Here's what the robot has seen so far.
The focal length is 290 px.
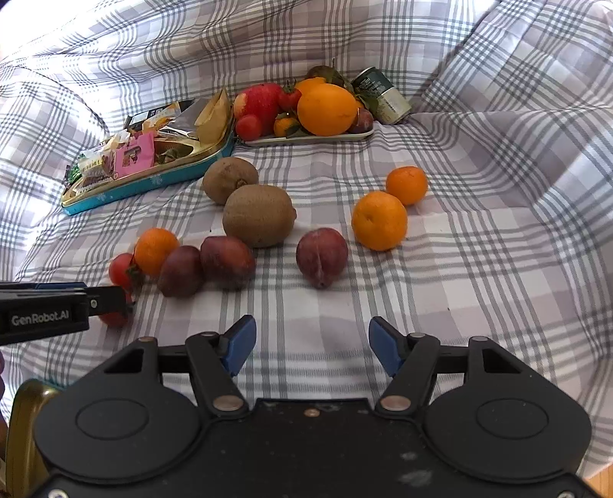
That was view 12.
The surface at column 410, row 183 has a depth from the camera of 9.4 inches.
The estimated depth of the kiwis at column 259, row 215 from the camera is 8.4 inches.
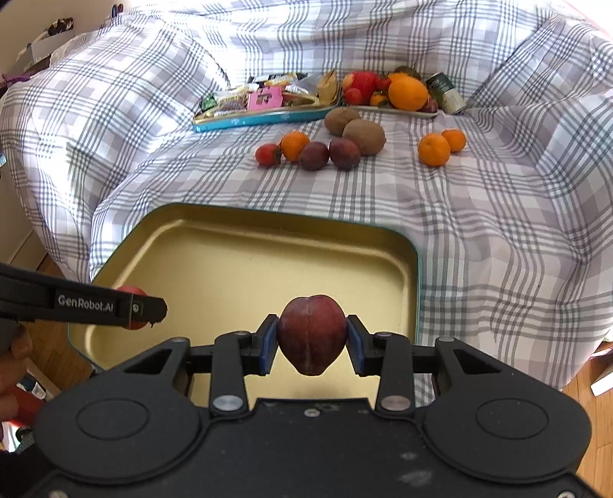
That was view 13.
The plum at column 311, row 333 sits 4.7 inches from the camera.
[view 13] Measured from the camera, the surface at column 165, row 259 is 11.7 inches away.
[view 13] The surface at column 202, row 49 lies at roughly 21.8 inches from the camera.
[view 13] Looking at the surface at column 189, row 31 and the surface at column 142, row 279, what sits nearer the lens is the surface at column 142, row 279.
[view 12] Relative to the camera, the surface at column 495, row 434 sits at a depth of 1.6 inches.
